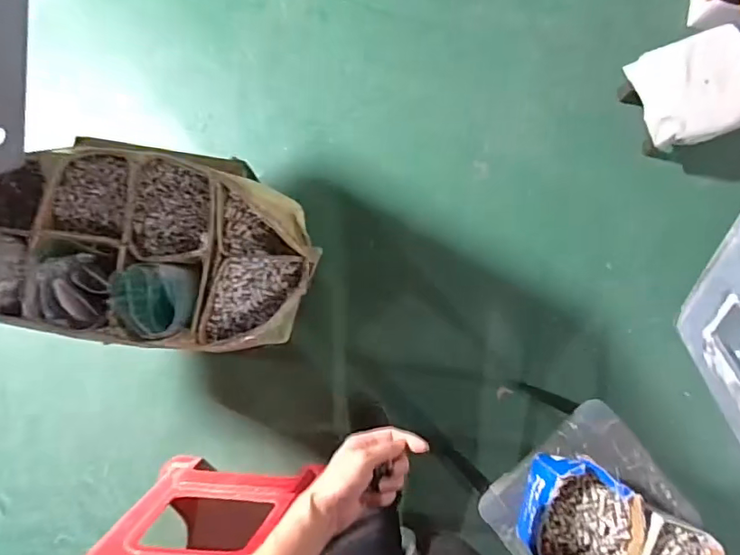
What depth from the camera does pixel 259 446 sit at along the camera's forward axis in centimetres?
121.8

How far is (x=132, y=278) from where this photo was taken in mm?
776

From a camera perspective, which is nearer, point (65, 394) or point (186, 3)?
point (65, 394)

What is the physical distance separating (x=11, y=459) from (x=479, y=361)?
1077 millimetres

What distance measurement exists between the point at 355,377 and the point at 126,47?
973 mm

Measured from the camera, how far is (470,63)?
1289 millimetres

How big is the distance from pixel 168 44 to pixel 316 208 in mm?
550

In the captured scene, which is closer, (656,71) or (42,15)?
(656,71)

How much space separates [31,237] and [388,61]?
2.830 feet

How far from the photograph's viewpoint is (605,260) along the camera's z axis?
124.1cm

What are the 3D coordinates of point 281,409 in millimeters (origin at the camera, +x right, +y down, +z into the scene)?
(-203, 313, 1240)

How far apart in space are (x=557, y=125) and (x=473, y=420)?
757mm

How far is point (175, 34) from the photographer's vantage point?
1.35 metres

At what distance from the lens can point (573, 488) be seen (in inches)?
28.05

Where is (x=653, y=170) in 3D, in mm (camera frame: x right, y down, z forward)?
(679, -256, 1174)

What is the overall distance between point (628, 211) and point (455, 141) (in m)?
0.46

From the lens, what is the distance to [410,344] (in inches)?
50.14

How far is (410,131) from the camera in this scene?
1231 millimetres

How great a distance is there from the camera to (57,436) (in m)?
1.22

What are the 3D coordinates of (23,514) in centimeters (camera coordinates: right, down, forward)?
(-75.6, 52.4, 121.2)

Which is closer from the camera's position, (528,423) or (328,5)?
(528,423)
